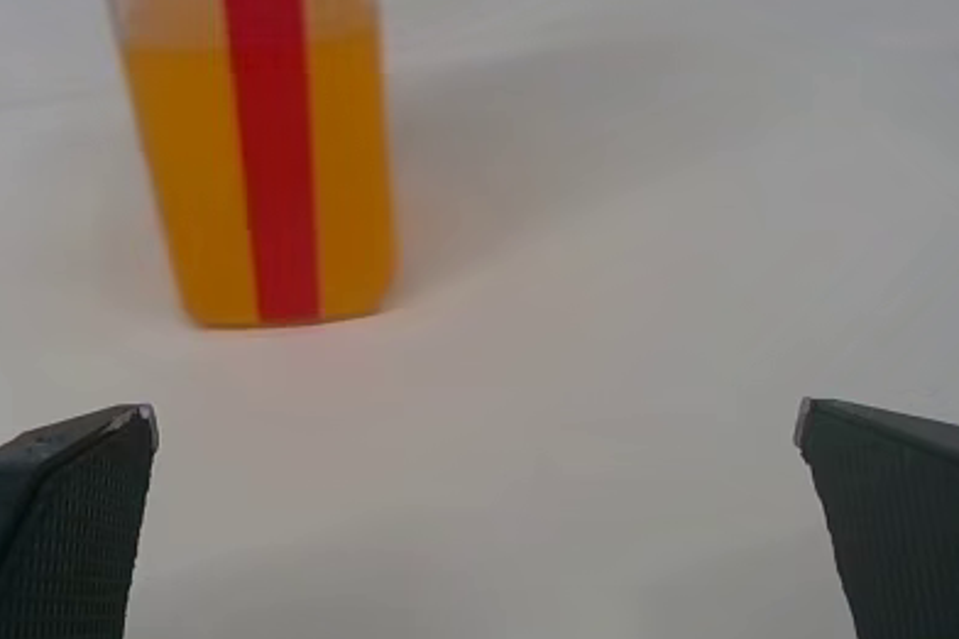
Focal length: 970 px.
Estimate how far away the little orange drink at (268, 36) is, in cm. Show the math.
Real size ≈ 4.1 cm
Edge pixels: (122, 45), (377, 31)
Size in pixels = √((377 − 122)² + (45 − 31)²) = 255 px
Depth = focal length × real size ÷ size in pixels = 970 × 4.1 ÷ 255 = 15.6 cm
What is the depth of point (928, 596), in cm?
8.0
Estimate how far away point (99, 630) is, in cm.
8.3
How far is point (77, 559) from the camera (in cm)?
7.9
